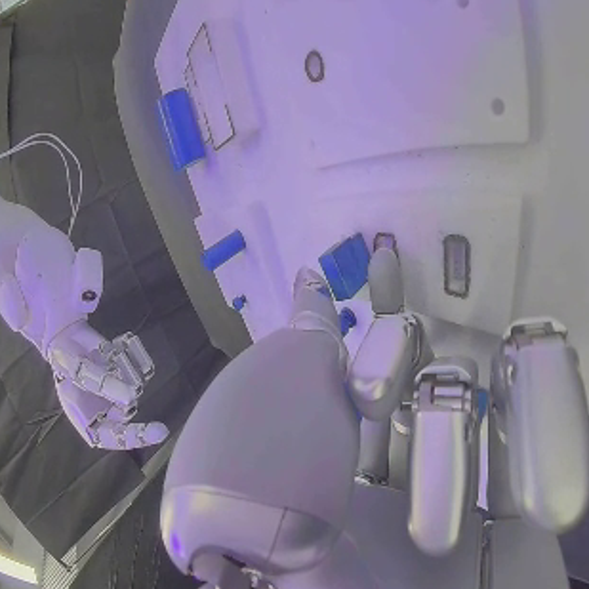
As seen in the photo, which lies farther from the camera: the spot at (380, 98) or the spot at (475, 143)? the spot at (380, 98)
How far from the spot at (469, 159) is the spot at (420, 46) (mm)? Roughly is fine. 39 mm
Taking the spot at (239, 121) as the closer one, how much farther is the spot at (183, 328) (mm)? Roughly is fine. 1050 mm
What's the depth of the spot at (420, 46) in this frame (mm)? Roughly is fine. 72 mm
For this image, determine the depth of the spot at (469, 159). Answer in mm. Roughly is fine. 81 mm
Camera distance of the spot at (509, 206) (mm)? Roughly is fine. 71 mm
